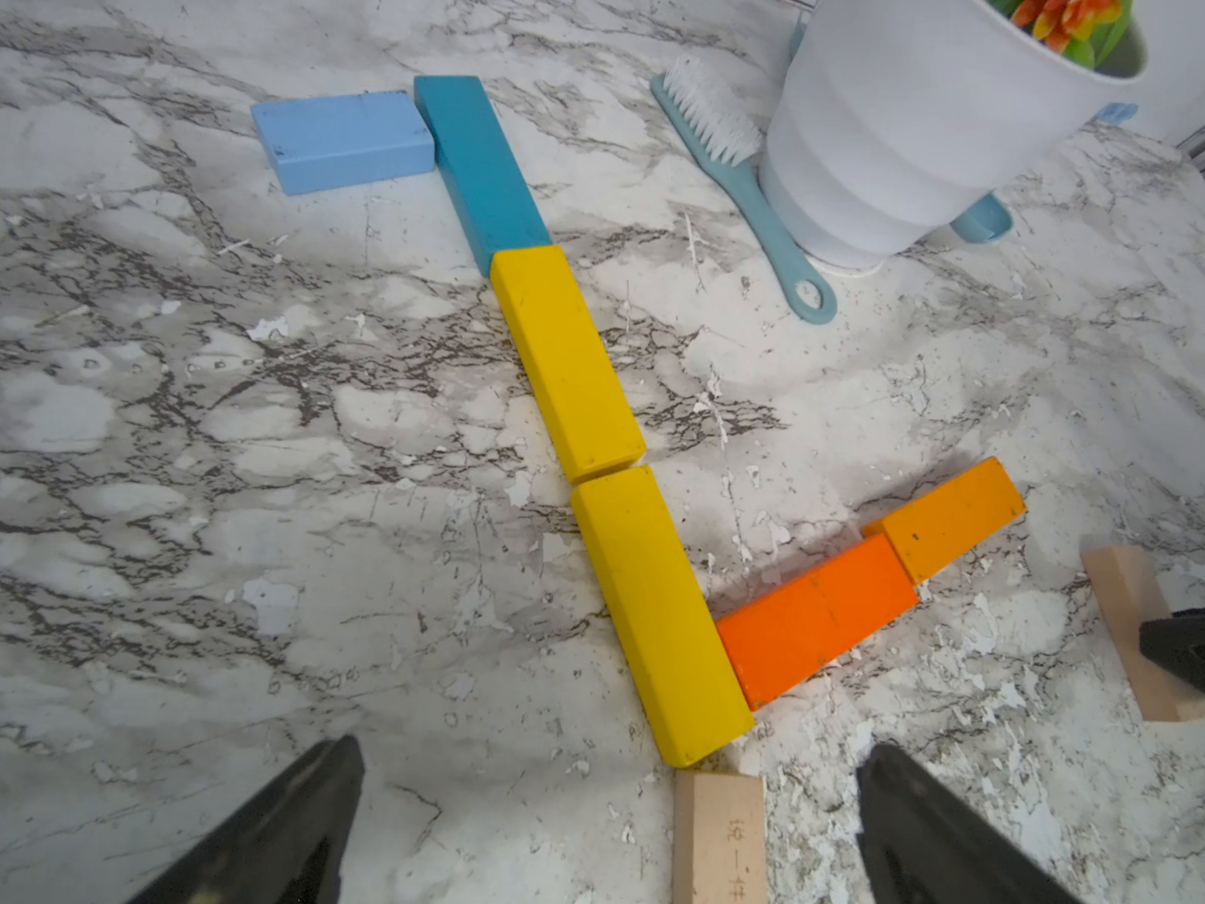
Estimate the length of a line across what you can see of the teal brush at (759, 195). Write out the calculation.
Actual size ~ 15.5 cm
Endpoints: (674, 64), (835, 312)
Apparent size = sqrt((835 - 674)**2 + (312 - 64)**2) = 296 px
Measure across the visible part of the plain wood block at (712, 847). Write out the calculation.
Actual size ~ 2.7 cm
Endpoints: (674, 847), (765, 847)
Apparent size = 765 - 674 = 91 px
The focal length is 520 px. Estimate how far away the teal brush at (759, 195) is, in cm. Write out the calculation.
Distance = focal length * actual size / apparent size = 520 * 15.5 / 296 = 27.2 cm
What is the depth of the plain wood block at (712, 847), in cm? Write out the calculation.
Distance = focal length * actual size / apparent size = 520 * 2.7 / 91 = 15.4 cm
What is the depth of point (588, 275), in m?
0.234
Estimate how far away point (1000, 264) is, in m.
0.341
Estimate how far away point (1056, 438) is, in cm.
29.4
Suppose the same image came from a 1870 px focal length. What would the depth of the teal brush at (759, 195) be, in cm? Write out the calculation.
Distance = focal length * actual size / apparent size = 1870 * 15.5 / 296 = 97.9 cm
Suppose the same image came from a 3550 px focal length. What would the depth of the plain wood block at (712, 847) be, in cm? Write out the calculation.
Distance = focal length * actual size / apparent size = 3550 * 2.7 / 91 = 105.3 cm
